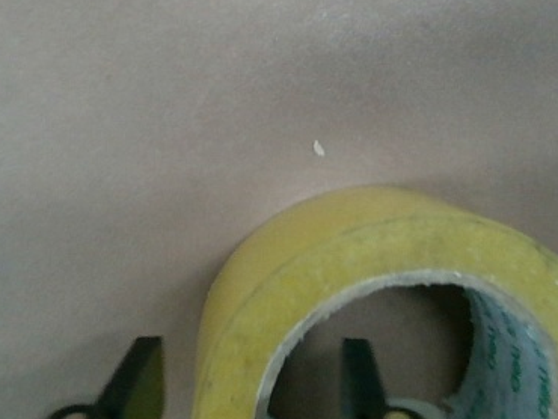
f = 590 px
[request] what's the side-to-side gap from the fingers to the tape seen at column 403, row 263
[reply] 3.9 centimetres right.
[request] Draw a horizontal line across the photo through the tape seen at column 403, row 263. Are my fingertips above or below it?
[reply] Below.
